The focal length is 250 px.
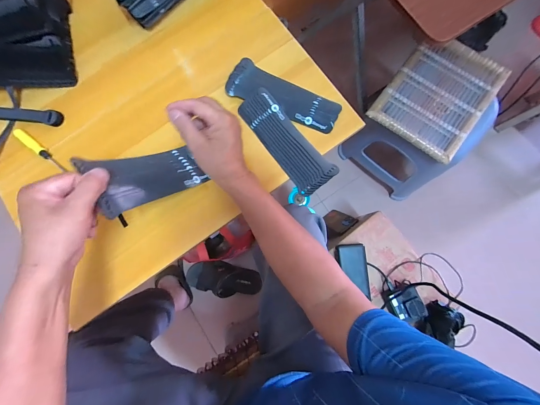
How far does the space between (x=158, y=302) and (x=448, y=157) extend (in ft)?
2.751

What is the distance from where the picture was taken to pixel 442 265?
2.177 ft

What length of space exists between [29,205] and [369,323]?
0.392m

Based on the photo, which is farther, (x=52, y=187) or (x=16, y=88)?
(x=16, y=88)

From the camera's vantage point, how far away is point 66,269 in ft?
0.919

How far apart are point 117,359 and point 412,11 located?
2.620 ft

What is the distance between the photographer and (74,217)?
27.5cm

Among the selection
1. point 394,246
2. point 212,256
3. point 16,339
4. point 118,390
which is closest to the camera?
point 16,339

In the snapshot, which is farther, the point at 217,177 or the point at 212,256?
the point at 212,256

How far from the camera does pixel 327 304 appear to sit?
33.6 centimetres

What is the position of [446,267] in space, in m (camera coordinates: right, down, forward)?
(0.459, 0.168, 0.660)

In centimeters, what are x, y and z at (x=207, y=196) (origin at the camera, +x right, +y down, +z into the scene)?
(-10.9, -1.0, 43.8)

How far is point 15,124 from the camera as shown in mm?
463

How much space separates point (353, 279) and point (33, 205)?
62.2cm

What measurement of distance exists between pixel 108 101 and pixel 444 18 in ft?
2.051

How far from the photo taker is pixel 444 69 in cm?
64.5

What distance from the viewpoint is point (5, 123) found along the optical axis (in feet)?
1.504

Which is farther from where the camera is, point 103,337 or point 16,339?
point 103,337

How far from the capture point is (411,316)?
0.597 m

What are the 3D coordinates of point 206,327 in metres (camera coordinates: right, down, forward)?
(-0.219, 0.433, 0.876)

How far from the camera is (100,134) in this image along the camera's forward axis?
0.470 metres

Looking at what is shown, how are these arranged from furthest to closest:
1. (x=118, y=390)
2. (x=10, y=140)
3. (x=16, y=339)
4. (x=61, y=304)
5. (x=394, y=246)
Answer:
(x=394, y=246), (x=10, y=140), (x=118, y=390), (x=61, y=304), (x=16, y=339)

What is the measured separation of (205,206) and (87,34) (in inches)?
16.29
